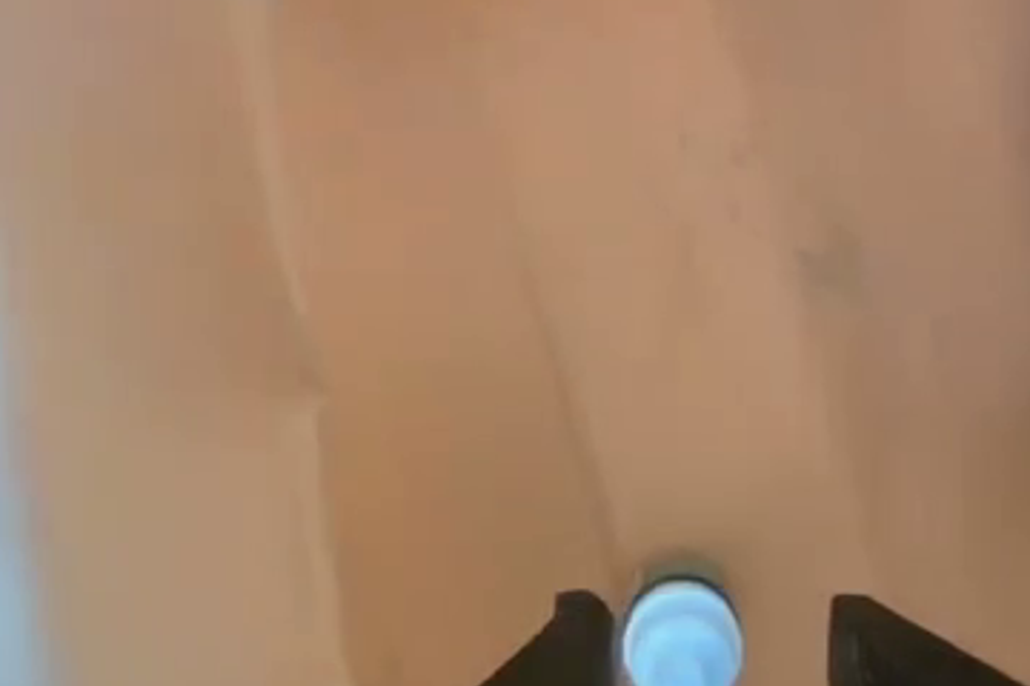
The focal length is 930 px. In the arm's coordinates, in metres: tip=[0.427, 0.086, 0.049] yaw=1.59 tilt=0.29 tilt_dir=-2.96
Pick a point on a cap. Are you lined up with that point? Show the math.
Cap: at (682, 644)
Going straight down, the gripper lands at: (724, 625)
Gap right in the image ≈ -0.005 m
Gap up in the image ≈ -0.002 m
Image right, in the arm's axes = (cos(yaw), sin(yaw)) = (cos(1.59), sin(1.59)) = (-0.019, 1.000)
Image up, in the arm's axes = (-sin(yaw), cos(yaw)) = (-1.000, -0.019)
Move = gap right × image right + gap up × image up = -0.005 × (-0.019, 1.000) + (-0.002) × (-1.000, -0.019) = (0.002, -0.005) m
Target = tip + move = (0.427, 0.086) + (0.002, -0.005) = (0.429, 0.081) m
Length of the move = √(0.002² + (-0.005)²) = 0.005 m
Lined up (within 0.02 m)? 0.005 < 0.02, so yes
